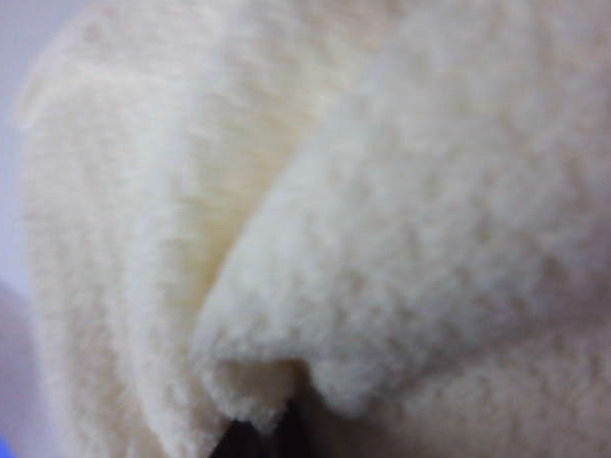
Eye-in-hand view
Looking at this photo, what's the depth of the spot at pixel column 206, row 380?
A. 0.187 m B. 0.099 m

B

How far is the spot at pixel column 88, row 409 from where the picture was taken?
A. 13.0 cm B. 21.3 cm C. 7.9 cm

A

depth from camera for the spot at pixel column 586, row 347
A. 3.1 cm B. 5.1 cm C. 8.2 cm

C

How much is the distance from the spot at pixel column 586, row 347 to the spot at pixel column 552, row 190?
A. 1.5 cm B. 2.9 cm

B

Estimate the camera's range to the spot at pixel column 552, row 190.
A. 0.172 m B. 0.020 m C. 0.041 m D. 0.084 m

D

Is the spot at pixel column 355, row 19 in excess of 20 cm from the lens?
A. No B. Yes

A

